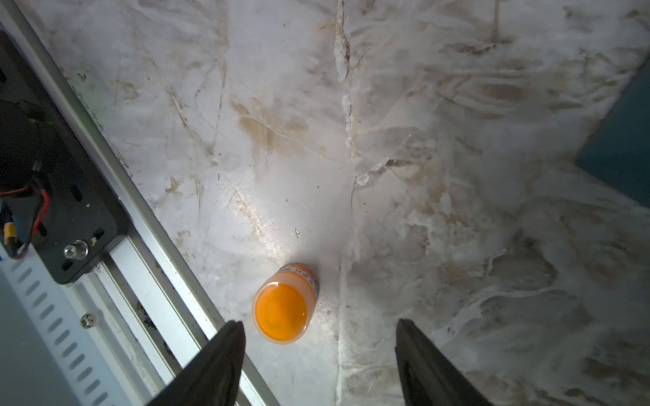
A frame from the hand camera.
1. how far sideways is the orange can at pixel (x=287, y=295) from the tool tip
0.7 in left
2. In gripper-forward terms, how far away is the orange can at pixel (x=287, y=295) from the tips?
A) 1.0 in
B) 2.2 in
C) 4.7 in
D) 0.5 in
A
